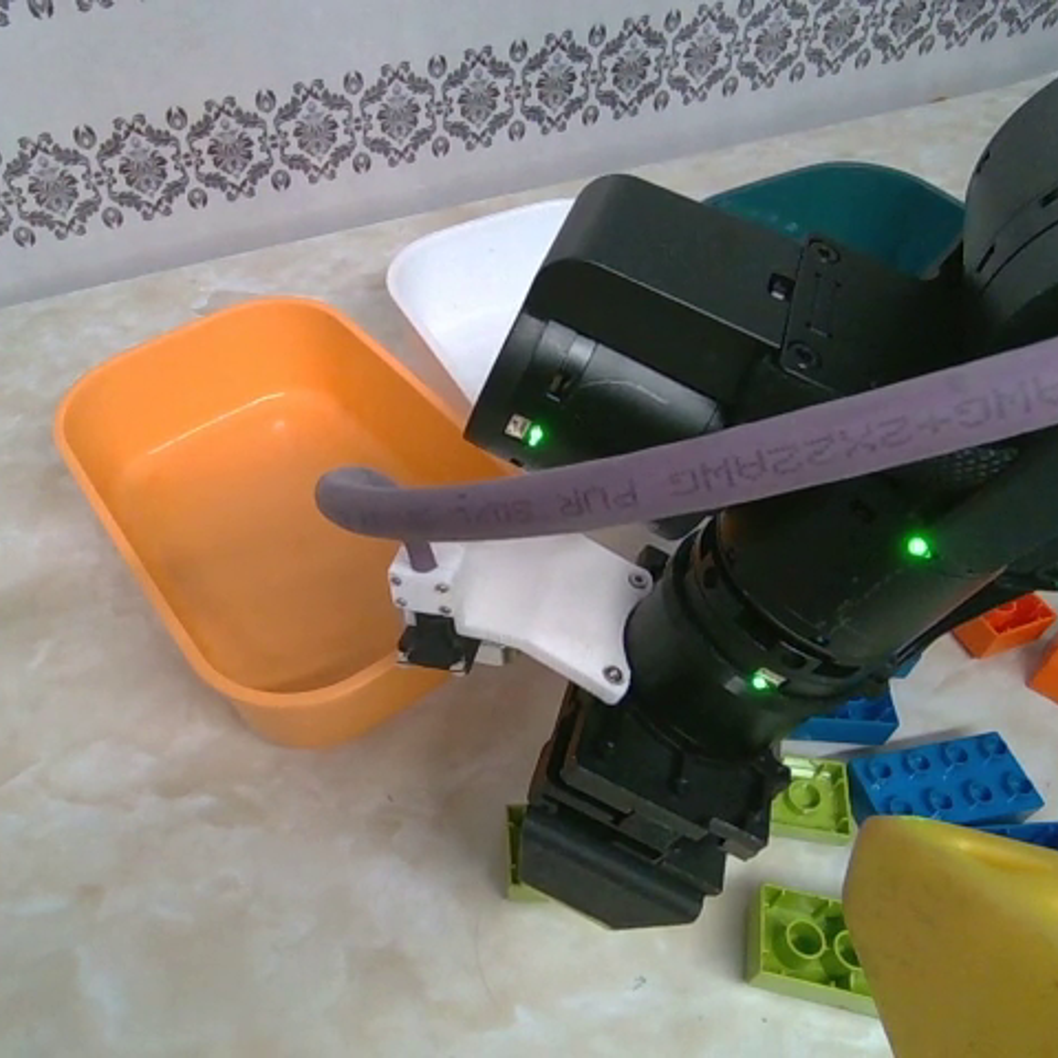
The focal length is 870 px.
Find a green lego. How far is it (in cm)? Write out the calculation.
Position in the image: (801, 942)
Endpoints: (805, 998), (828, 897)
Apparent span = sqrt((828 - 805)^2 + (998 - 897)^2) = 104 px
True span: about 3.5 cm
Distance = focal length * true span / apparent span = 870 * 3.5 / 104 = 29.3 cm
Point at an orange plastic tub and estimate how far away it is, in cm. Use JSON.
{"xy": [197, 441], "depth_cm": 49.4}
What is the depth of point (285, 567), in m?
0.438
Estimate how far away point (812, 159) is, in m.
0.670
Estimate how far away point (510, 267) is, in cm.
54.3
